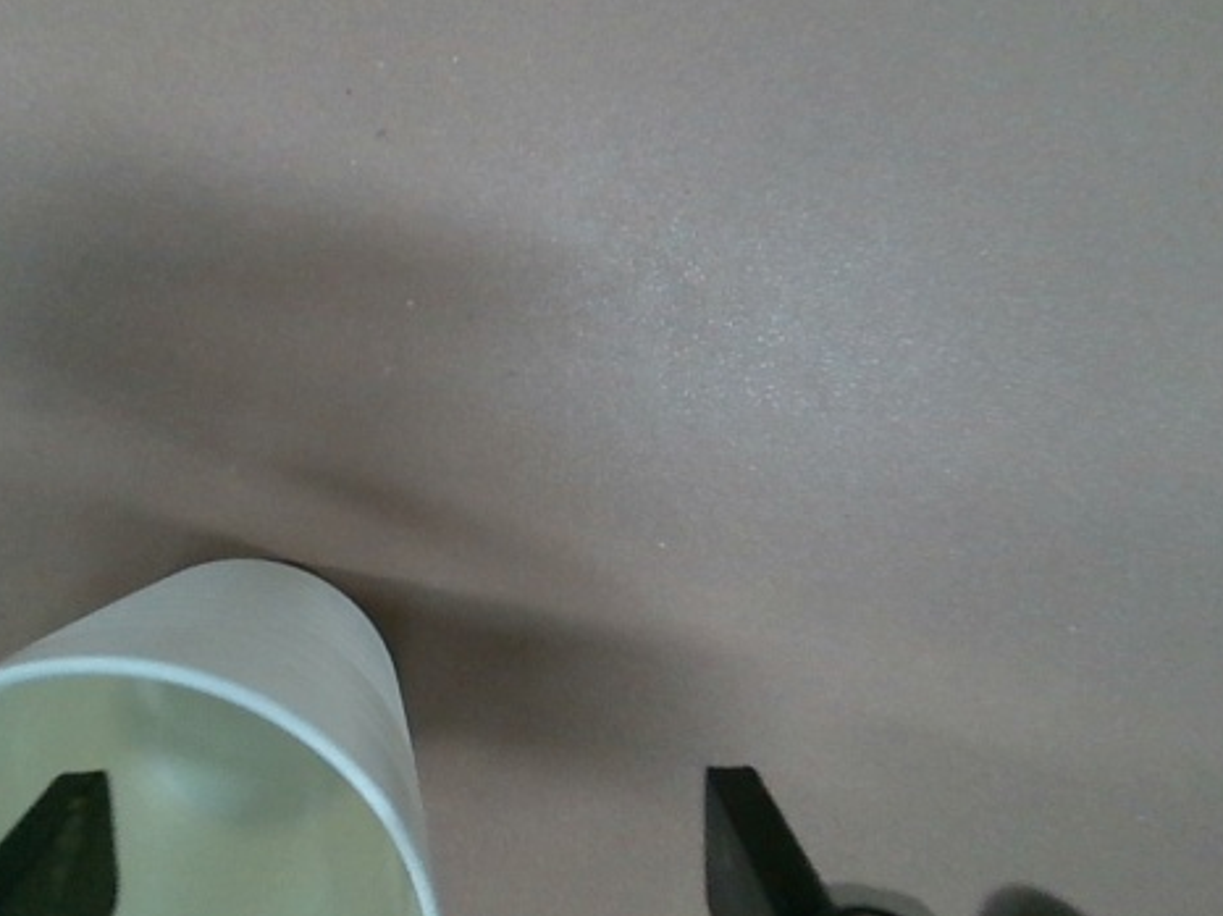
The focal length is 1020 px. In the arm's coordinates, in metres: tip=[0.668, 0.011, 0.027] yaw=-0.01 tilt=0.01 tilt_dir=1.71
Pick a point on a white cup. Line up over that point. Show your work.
White cup: pixel (232, 691)
Spot straight below the gripper: (415, 714)
Error right in the image ≈ -0.016 m
Error up in the image ≈ 0.034 m
Image right, in the arm's axes = (cos(yaw), sin(yaw)) = (cos(-0.01), sin(-0.01)) = (1.000, -0.010)
Image up, in the arm's axes = (-sin(yaw), cos(yaw)) = (0.010, 1.000)
Move = error right × image right + error up × image up = -0.016 × (1.000, -0.010) + 0.034 × (0.010, 1.000) = (-0.016, 0.034) m
Target = tip + move = (0.668, 0.011) + (-0.016, 0.034) = (0.652, 0.045) m
Length of the move = √((-0.016)² + 0.034²) = 0.038 m
Already lined up (within 0.02 m)? 0.038 ≥ 0.02, so no
